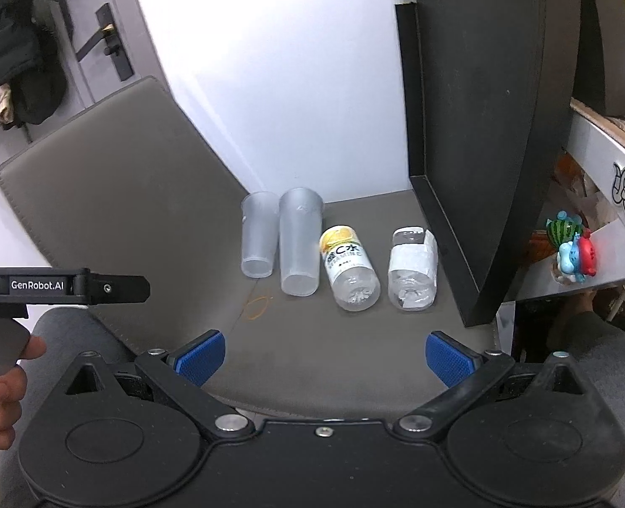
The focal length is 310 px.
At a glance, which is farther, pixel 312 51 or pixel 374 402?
pixel 312 51

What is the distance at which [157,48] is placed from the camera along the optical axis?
0.438 meters

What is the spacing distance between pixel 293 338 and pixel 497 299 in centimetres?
24.1

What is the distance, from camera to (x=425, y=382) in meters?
0.292

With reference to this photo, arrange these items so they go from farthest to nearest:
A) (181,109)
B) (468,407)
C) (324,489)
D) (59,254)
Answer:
(181,109)
(59,254)
(468,407)
(324,489)

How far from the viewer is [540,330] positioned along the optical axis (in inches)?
17.76

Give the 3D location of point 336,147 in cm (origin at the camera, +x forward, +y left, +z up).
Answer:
(54.4, -4.3, 19.3)

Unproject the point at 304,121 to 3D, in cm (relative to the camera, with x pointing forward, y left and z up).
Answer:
(51.8, 1.5, 23.4)

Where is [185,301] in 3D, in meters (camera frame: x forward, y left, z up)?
(0.421, 0.182, -0.067)

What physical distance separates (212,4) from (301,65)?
195 mm

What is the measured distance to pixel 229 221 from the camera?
0.567 m

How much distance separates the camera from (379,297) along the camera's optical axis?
1.313 feet

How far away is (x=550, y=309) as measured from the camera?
437 millimetres

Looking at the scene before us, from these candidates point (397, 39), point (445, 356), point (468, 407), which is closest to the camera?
point (468, 407)

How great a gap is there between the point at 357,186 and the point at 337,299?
0.286 m

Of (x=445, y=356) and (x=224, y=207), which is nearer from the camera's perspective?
(x=445, y=356)

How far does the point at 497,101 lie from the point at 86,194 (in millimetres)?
437

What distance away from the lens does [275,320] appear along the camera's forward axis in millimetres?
405

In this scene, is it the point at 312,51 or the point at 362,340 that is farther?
the point at 312,51

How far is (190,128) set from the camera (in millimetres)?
499

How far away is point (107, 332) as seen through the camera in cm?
29.5

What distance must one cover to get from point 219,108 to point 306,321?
0.415 m

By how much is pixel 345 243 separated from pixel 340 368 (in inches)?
6.31
